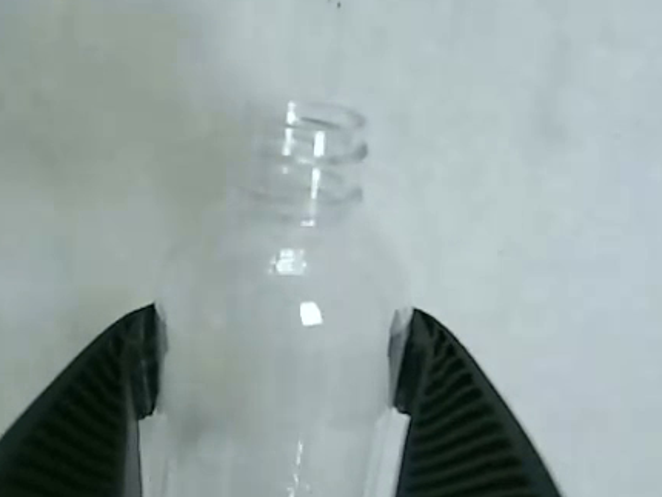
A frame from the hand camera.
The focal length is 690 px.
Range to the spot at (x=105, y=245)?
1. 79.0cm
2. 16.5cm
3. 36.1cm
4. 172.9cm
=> 2. 16.5cm
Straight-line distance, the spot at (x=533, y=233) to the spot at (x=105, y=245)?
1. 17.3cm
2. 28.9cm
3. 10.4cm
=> 3. 10.4cm
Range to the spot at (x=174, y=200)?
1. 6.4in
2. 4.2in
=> 1. 6.4in
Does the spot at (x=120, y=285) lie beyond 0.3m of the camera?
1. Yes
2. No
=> 2. No
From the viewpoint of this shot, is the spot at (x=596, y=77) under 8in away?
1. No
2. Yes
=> 2. Yes
